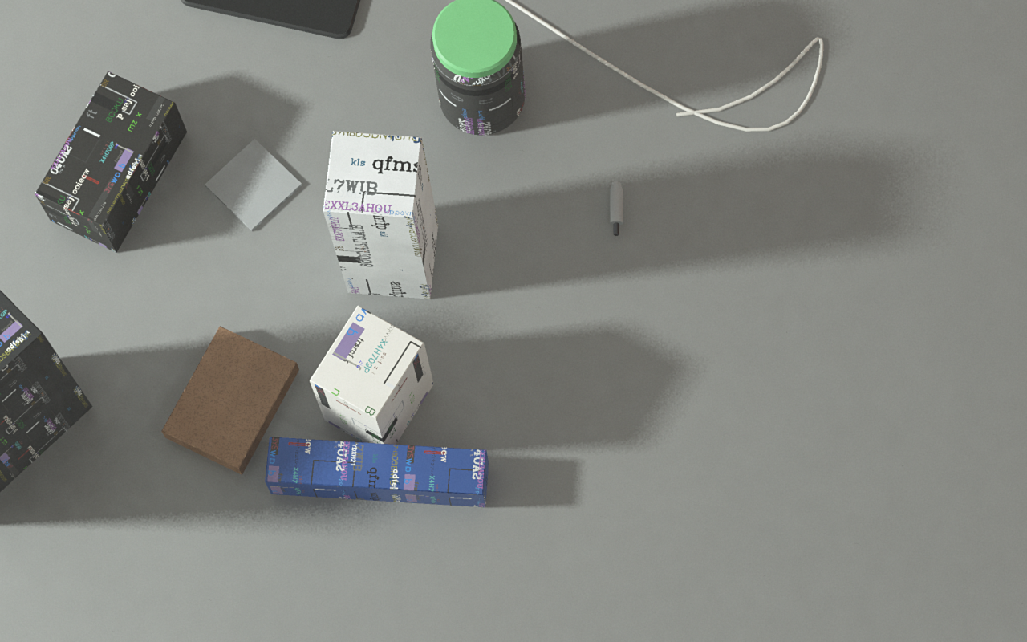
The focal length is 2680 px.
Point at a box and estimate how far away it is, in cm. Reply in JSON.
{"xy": [111, 161], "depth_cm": 231.4}
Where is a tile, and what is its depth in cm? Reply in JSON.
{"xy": [253, 184], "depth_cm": 237.2}
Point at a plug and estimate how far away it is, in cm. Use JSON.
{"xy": [616, 206], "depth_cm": 234.6}
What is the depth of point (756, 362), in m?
2.309
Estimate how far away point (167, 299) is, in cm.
234.7
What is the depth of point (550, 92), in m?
2.394
